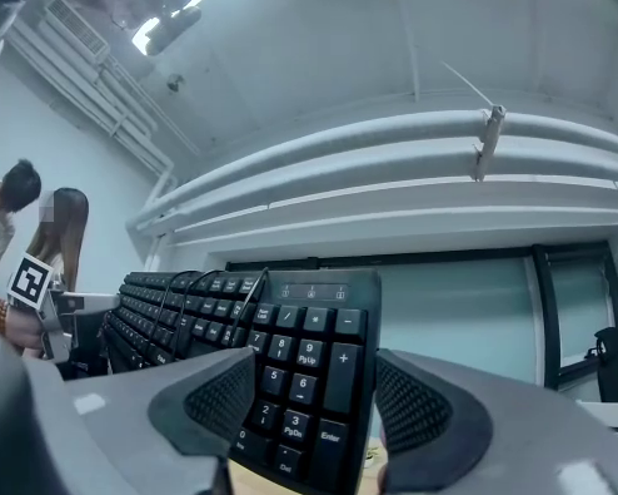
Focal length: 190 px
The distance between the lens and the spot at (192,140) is 6.7 ft.
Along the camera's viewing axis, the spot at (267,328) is 0.4 ft out.
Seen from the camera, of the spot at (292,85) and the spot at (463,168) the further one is the spot at (292,85).
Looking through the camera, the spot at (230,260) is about 5.6 ft away.
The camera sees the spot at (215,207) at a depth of 4.1 ft.
